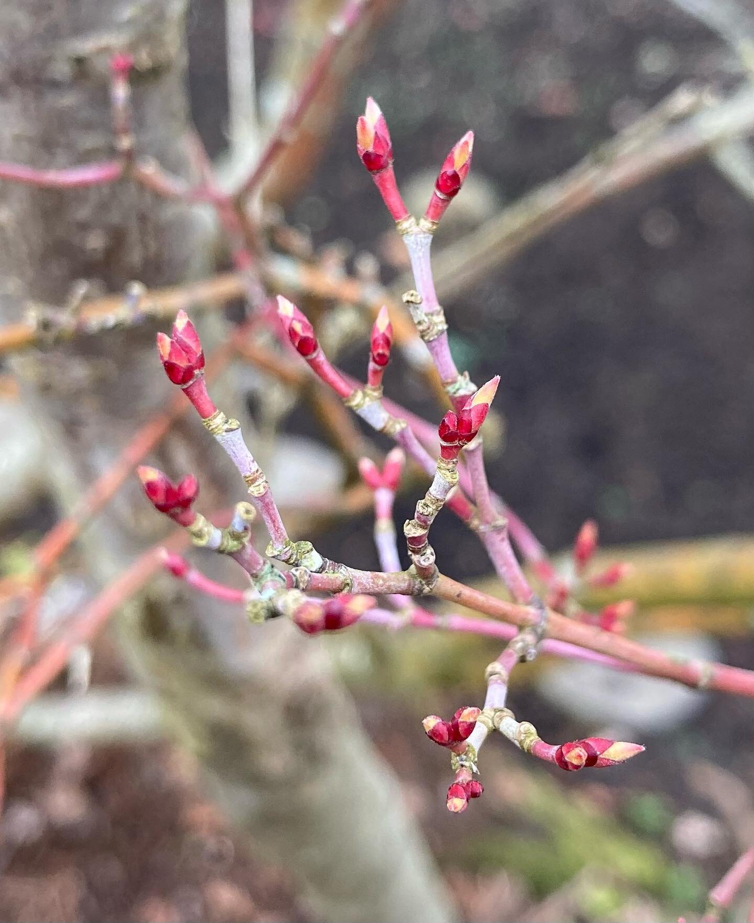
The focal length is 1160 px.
Query: Okay, and how long is the pink twig at (199,579) in cm?
Result: 1.5 cm.
Query: How wide is the pair of red buds at (384,152), so I know how far to open the claw in cm?
Result: 1.5 cm.
Query: Longest visible extent of the red bud at (594,753) in cm?
Result: 1.1 cm.
Query: Is it the red bud at (594,753) or the pink twig at (199,579) that's closer to the camera?
Result: The red bud.
Query: Set the gripper width for the pink twig at (199,579): how wide is it in cm?
Result: 0.3 cm.
Query: For this image, determine the depth of the pair of red buds at (384,152). (Unit: cm)
Result: 15.0 cm.
Query: To grasp the red bud at (594,753), what opening width is needed in cm?
Result: 0.4 cm.
